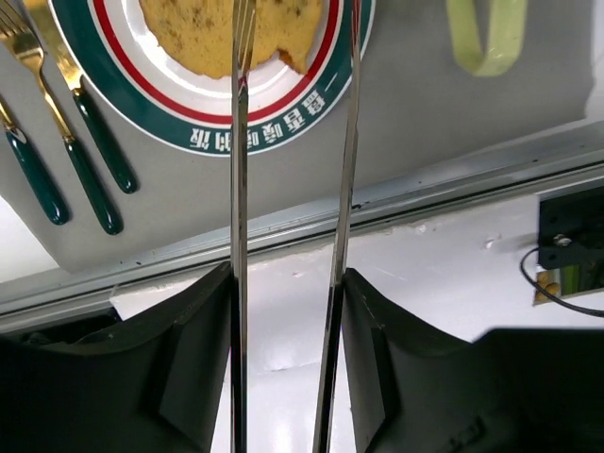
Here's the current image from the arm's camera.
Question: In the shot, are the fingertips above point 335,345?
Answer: yes

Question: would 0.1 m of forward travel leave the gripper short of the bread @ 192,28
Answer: yes

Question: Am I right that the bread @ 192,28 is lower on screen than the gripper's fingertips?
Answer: no

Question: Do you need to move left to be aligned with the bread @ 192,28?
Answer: yes

